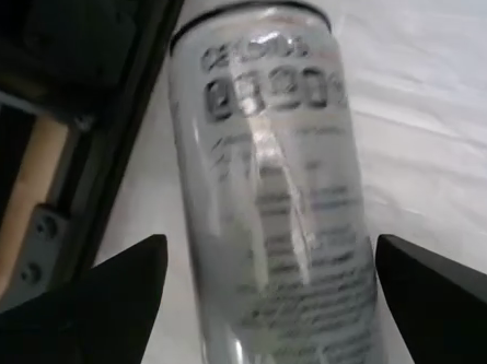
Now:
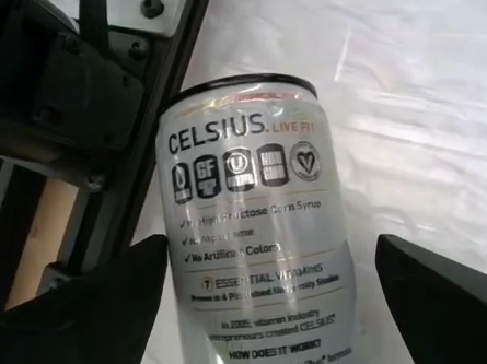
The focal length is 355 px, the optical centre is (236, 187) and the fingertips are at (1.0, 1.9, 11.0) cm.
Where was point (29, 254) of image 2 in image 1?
[16, 198]
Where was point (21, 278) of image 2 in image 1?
[8, 222]
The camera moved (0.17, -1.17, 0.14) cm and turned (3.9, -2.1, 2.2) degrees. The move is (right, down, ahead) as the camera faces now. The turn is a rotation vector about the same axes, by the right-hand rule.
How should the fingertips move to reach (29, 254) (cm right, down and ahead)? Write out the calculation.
In image 1: (16, 198)
Lens distortion: small
With the camera's turn undone = (16, 198) rotated by (-3.9, 2.1, -2.2) degrees = (34, 230)
Shift in y = 230 - 254 = -24 px
Pixels from centre = 230 - 187 = 43 px
Depth = (focal length * move down - pixels from centre * move ahead) / shift = (355 * (-1.17) - 43 * 0.14) / (-24) = (-415.35 - 6.02) / (-24) = -421.37 / (-24) = 17.6 cm
Right of the camera = (x - centre x) * depth / focal length = (29 - 236) * 17.6 / 355 = -10.3 cm
Down from the camera = (y - centre y) * depth / focal length = (254 - 187) * 17.6 / 355 = 3.3 cm
From the fingertips = (right, down, depth) - fingertips = (-10.3, 3.3, 17.6) - (1.0, 1.9, 11.0) = (-11.3, 1.4, 6.6) cm
Between the fingers? no
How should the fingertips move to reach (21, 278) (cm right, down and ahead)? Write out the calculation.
In image 1: (8, 222)
Lens distortion: small
With the camera's turn undone = (8, 222) rotated by (-3.9, 2.1, -2.2) degrees = (26, 254)
Shift in y = 254 - 278 = -24 px
Pixels from centre = 254 - 187 = 67 px
Depth = (focal length * move down - pixels from centre * move ahead) / shift = (355 * (-1.17) - 67 * 0.14) / (-24) = (-415.35 - 9.38) / (-24) = -424.73 / (-24) = 17.7 cm
Right of the camera = (x - centre x) * depth / focal length = (21 - 236) * 17.7 / 355 = -10.7 cm
Down from the camera = (y - centre y) * depth / focal length = (278 - 187) * 17.7 / 355 = 4.5 cm
From the fingertips = (right, down, depth) - fingertips = (-10.7, 4.5, 17.7) - (1.0, 1.9, 11.0) = (-11.7, 2.6, 6.7) cm
Between the fingers? no
